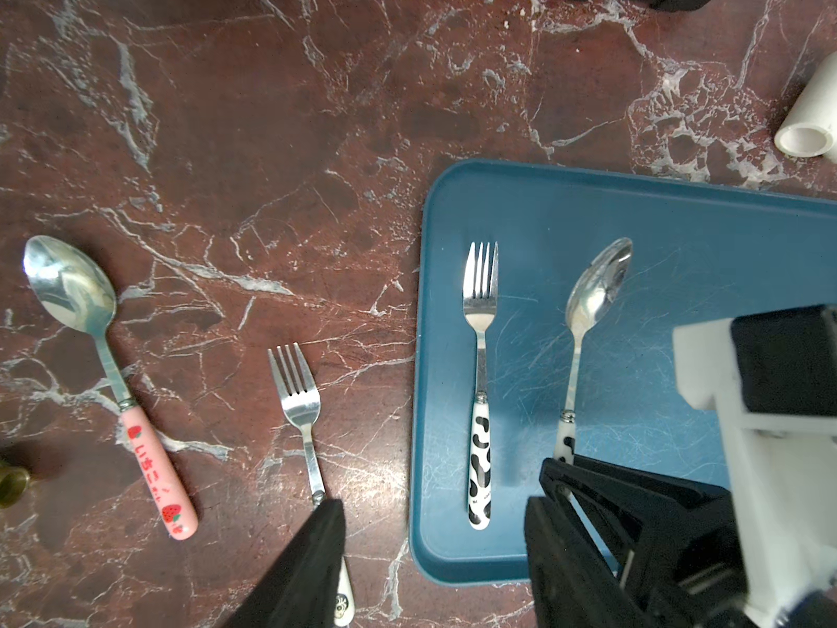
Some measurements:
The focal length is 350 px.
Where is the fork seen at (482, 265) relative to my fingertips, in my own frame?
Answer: Right: 1.2 inches, then up: 0.4 inches, then forward: 6.3 inches
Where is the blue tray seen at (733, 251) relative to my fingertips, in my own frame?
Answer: Right: 9.1 inches, then up: 0.2 inches, then forward: 7.8 inches
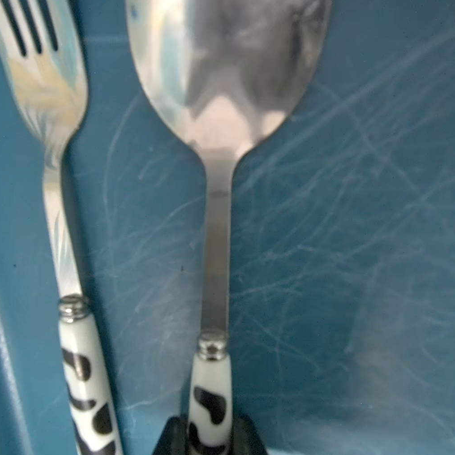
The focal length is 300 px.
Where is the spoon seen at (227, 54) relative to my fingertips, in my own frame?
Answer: Right: 0.1 inches, then up: 3.8 inches, then forward: 0.5 inches
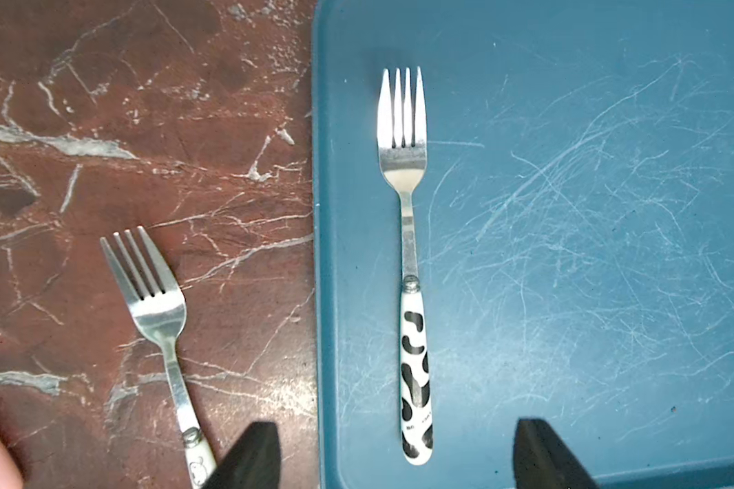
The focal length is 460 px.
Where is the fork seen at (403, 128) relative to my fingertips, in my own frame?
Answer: Right: 0.1 inches, then up: 0.3 inches, then forward: 5.7 inches
